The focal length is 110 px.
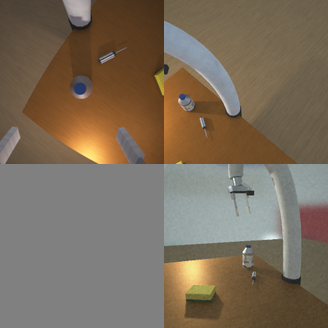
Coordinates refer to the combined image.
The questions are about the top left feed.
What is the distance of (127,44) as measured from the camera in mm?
391

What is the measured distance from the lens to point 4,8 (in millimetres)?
1115

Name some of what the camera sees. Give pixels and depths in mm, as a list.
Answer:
- bottle [81,87]: 267 mm
- screwdriver [108,56]: 379 mm

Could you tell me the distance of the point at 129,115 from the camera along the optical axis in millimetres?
401

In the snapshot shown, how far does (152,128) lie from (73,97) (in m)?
0.38

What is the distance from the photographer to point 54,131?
0.42 metres

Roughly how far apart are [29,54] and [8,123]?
0.95m

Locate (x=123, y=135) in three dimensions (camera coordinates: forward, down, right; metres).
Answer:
(0.089, 0.048, 0.039)

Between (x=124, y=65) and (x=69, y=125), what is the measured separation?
317mm

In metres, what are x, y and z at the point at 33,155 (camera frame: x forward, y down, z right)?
(1.176, 0.992, -0.643)

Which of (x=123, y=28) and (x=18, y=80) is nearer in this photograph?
(x=123, y=28)

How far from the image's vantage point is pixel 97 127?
1.347 feet

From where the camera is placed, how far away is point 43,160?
1.17 meters

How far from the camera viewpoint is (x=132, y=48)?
390 mm

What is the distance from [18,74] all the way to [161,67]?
4.279 ft

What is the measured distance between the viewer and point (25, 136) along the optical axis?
1.17m
